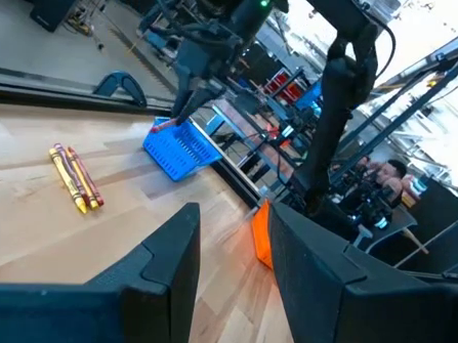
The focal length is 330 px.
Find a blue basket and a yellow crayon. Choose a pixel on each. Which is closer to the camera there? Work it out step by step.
Blue basket: at (181, 151), depth: about 54.8 cm
Yellow crayon: at (54, 155), depth: about 38.2 cm
Compare the depths: 38.2 < 54.8
Closer: yellow crayon
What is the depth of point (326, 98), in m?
0.592
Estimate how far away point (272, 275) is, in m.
0.575
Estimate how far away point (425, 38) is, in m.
3.753
